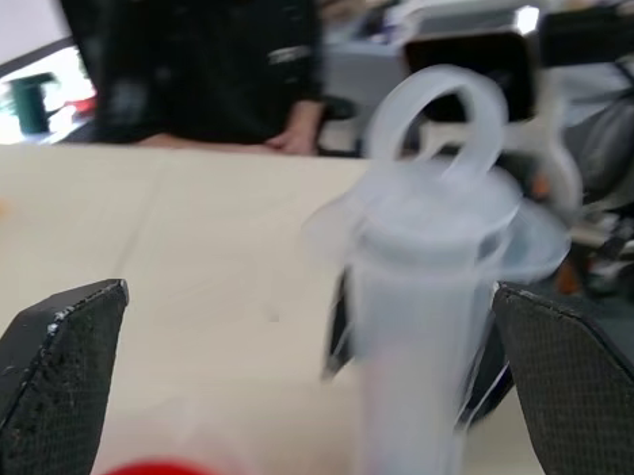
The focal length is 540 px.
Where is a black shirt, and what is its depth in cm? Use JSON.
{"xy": [207, 64], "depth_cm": 88.9}
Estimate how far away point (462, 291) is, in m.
0.135
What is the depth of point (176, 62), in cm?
87.9
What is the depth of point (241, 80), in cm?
92.0
